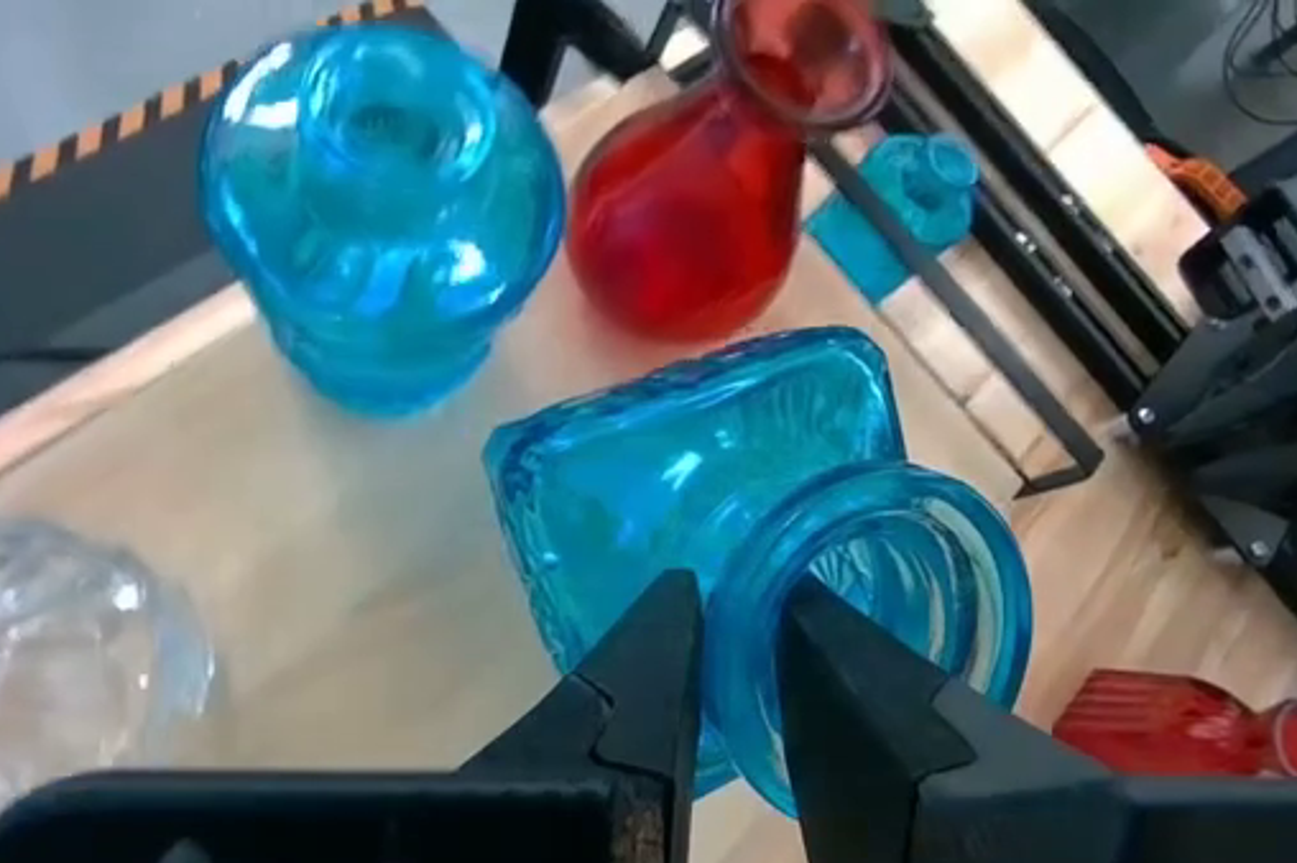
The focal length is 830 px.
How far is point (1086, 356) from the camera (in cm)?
51.8
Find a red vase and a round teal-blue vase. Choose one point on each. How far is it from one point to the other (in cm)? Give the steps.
Red vase: at (1155, 723), depth ≈ 40.2 cm
Round teal-blue vase: at (384, 205), depth ≈ 14.7 cm
Gap in the image plane ≈ 33.7 cm
Depth gap = 40.2 − 14.7 = 25.5 cm
Total distance = √(gap in the image plane² + depth gap²) = √(33.7² + 25.5²) = 42.3 cm
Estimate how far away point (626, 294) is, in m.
0.23
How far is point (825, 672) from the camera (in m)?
0.08
